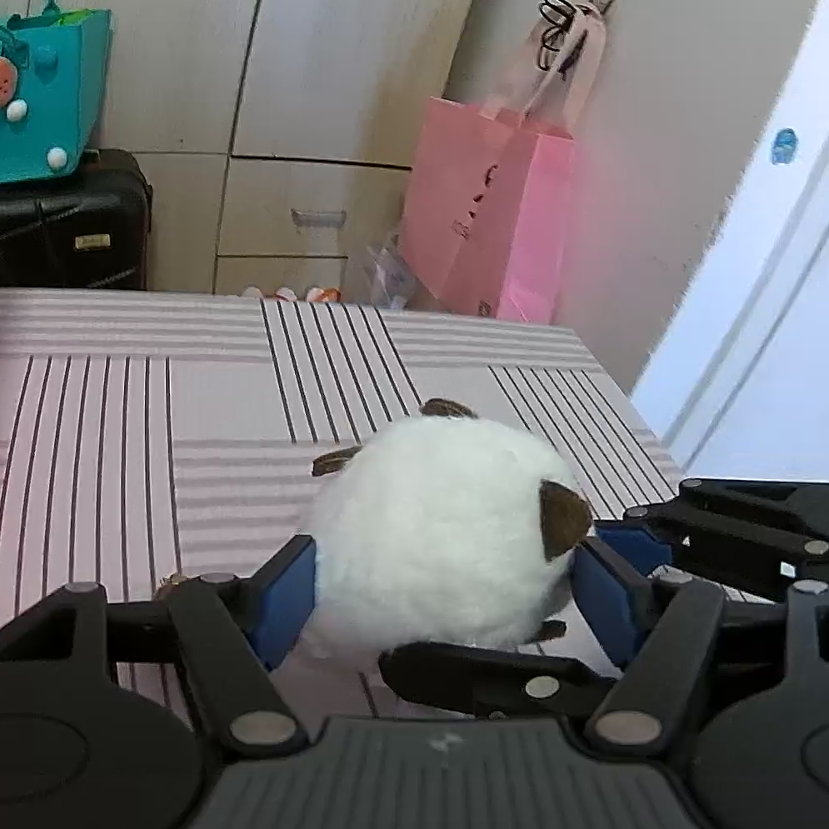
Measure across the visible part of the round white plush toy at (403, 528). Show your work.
Physical size ≈ 7.4 cm
Edges: (301, 530), (591, 526)
Apparent size = √((591 - 301)² + (530 - 526)²) = 290 px
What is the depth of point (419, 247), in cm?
88.9
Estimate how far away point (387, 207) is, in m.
1.116
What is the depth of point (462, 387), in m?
0.343
